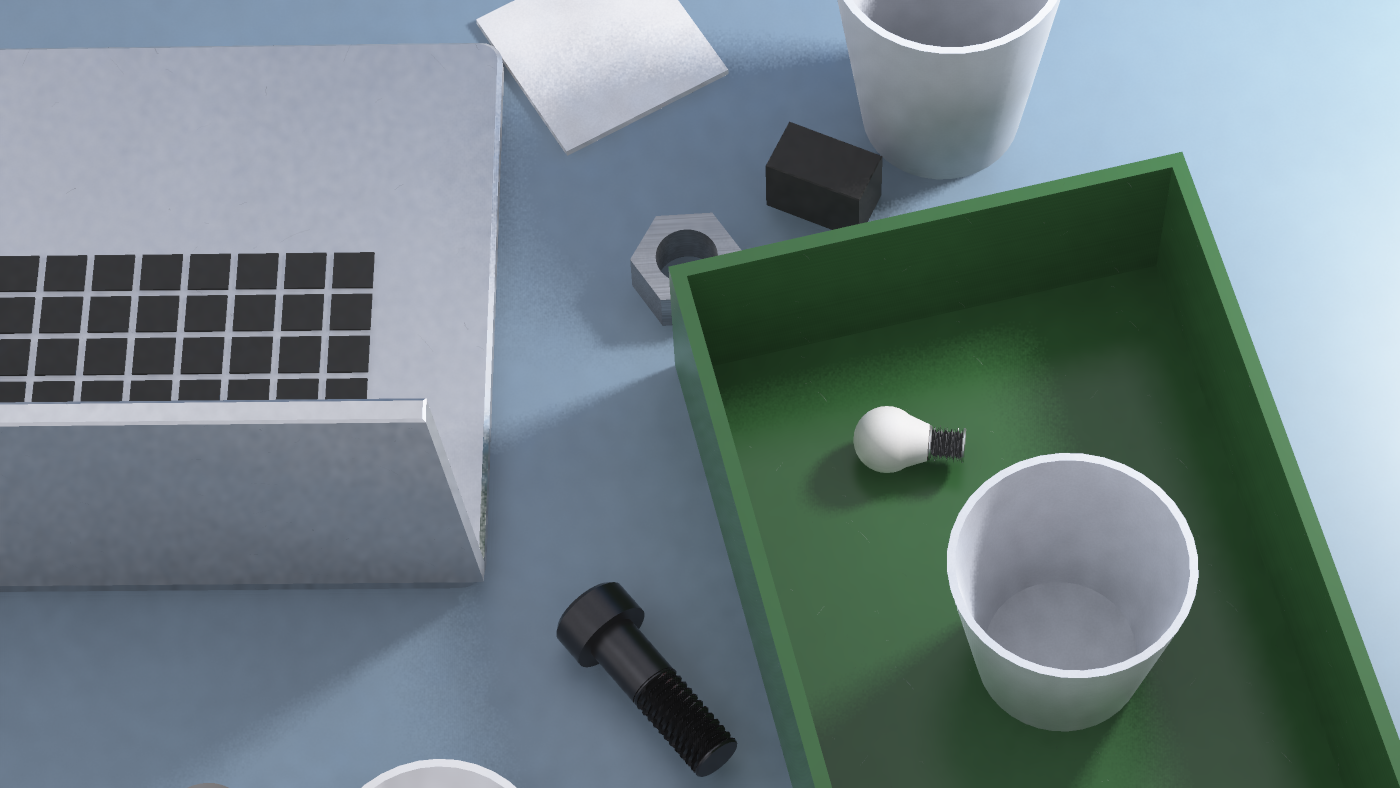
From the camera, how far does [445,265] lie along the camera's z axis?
4.699 feet

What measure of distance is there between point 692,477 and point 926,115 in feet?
0.548

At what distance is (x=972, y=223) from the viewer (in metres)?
1.371

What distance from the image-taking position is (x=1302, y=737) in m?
1.335

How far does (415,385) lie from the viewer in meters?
1.406

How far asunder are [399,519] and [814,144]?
0.260 m

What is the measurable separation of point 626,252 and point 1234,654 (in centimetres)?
29.1

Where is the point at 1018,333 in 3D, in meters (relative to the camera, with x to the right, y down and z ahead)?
(0.125, -0.024, 1.421)

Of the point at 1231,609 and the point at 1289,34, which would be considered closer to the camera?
the point at 1231,609

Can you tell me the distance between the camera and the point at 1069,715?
4.316 feet

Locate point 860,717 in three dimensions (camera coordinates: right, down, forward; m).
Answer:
(0.059, 0.120, 1.343)

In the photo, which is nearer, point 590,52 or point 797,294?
point 797,294

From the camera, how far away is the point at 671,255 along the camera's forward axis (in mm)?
1441

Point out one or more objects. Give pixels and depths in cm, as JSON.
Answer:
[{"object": "tile", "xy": [600, 61], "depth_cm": 148.7}, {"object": "bulb", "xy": [902, 440], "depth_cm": 137.3}]

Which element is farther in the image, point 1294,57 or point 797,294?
point 1294,57

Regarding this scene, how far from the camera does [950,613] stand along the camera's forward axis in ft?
4.471

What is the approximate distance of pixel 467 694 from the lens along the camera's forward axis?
4.447 ft

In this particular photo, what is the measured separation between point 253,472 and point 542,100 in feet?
1.026
